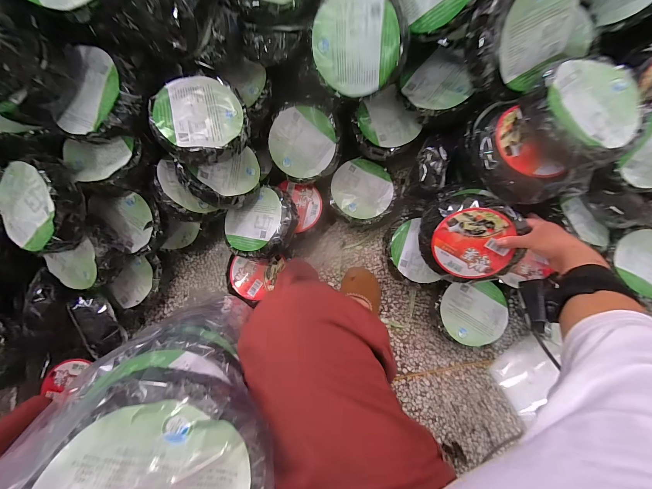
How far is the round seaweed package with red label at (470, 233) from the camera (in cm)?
53.1
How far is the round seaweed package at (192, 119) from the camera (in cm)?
52.9
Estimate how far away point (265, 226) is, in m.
0.590
